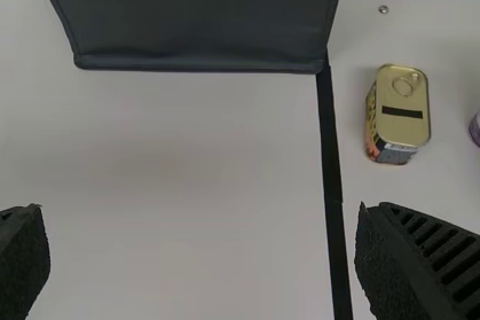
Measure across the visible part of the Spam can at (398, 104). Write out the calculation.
Physical size: about 10.9 cm
Edges: (398, 65), (398, 164)
Size in the image = 164 - 65 = 99 px
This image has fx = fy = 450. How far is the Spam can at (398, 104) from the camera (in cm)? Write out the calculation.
Distance = focal length * physical size / size in the image = 450 * 10.9 / 99 = 49.5 cm
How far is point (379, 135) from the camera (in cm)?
45.2
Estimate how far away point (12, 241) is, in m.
0.10
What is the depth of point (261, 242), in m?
0.45
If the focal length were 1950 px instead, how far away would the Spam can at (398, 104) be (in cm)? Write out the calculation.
Distance = focal length * physical size / size in the image = 1950 * 10.9 / 99 = 214.7 cm
